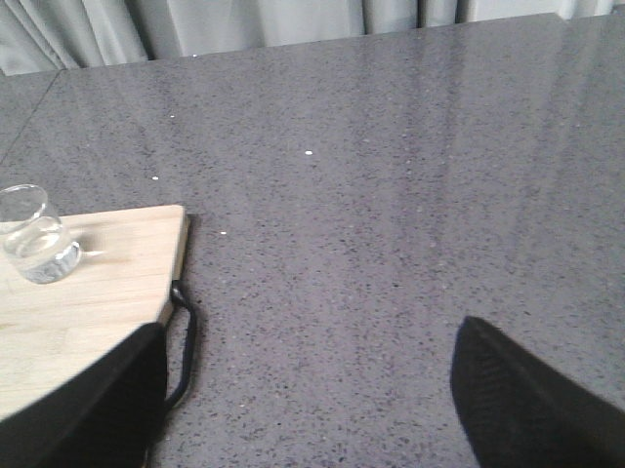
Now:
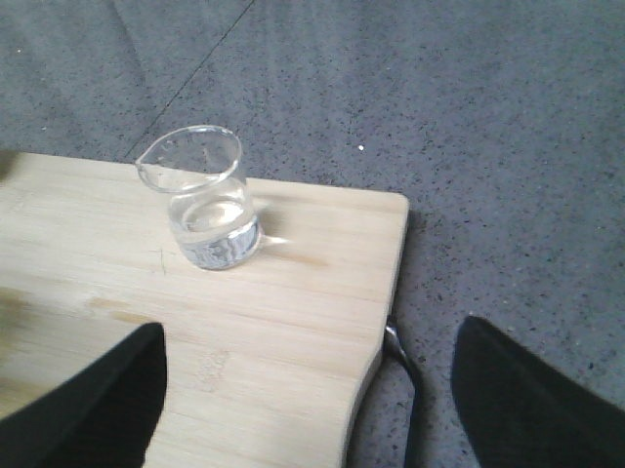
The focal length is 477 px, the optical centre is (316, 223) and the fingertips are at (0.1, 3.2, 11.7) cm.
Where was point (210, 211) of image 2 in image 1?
[36, 243]
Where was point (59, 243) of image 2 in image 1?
out of view
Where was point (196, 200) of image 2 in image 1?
[25, 238]
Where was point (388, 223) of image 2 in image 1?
[170, 225]
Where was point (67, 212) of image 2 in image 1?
out of view
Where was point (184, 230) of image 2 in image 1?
[18, 258]
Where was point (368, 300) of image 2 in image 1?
[158, 274]
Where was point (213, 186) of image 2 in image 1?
[32, 225]
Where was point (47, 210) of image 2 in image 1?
out of view
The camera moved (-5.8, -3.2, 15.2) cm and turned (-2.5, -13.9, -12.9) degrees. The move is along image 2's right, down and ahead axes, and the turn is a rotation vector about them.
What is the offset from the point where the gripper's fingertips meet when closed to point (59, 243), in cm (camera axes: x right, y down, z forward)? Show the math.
Match in image 1: out of view, so can't triangulate
Estimated depth ~ 28.2 cm
Right of the camera ~ -15.0 cm
Down from the camera ~ 1.1 cm
From the fingertips = (right, down, depth) - fingertips = (-15.0, 1.1, 28.2) - (0.1, 3.2, 11.7) = (-15.1, -2.1, 16.5) cm
Between the fingers? no
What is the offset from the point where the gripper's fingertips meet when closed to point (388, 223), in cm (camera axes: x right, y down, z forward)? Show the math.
Match in image 1: (170, 225)
Lens distortion: small
With the camera's turn undone = (170, 225) rotated by (2.5, 13.9, 12.9) degrees = (294, 186)
Disparity in x = 294 - 388 = -94 px
Pixels from centre = 294 - 316 = -22 px
Depth = (focal length * move right - pixels from centre * move ahead) / disparity = (477 * (-5.8) - (-22) * 15.2) / (-94) = (-2766.6 - (-334.4)) / (-94) = -2432.2 / (-94) = 25.9 cm
Right of the camera = (x - centre x) * depth / focal length = (388 - 316) * 25.9 / 477 = 3.9 cm
Down from the camera = (y - centre y) * depth / focal length = (223 - 223) * 25.9 / 477 = 0.0 cm
From the fingertips = (right, down, depth) - fingertips = (3.9, 0.0, 25.9) - (0.1, 3.2, 11.7) = (3.8, -3.2, 14.2) cm
Between the fingers? no
